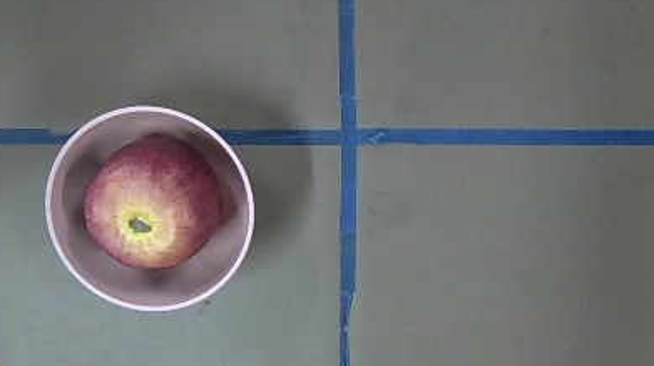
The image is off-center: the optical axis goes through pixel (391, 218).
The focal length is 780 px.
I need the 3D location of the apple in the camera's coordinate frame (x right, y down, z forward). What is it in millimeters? (-136, -13, 444)
